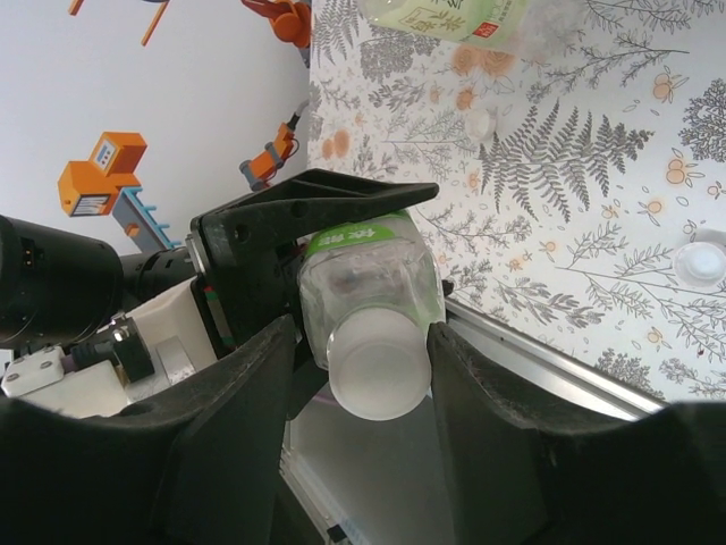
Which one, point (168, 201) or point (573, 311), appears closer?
point (573, 311)

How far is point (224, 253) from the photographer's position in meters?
0.187

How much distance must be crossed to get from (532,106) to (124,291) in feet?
1.151

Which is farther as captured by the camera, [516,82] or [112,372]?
[516,82]

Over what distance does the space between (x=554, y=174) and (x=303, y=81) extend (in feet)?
1.726

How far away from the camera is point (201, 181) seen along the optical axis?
708mm

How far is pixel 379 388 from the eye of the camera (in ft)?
0.445

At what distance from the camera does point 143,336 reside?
0.159 metres

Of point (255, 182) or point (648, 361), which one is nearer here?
point (648, 361)

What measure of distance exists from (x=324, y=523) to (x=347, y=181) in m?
0.818

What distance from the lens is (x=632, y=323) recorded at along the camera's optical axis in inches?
13.50

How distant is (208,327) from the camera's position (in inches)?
7.85

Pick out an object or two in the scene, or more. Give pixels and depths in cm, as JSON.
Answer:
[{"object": "yellowish bottle", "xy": [454, 17], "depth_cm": 28.4}, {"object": "whitish cap", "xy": [380, 368], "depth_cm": 13.4}]

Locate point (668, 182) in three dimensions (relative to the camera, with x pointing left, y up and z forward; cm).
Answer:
(-21.3, 6.2, 31.0)

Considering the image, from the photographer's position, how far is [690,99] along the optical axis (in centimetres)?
29.4

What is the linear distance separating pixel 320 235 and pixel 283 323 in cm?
8.0

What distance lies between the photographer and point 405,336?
134 millimetres

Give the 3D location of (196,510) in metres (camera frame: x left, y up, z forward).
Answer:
(0.025, -0.036, 0.067)
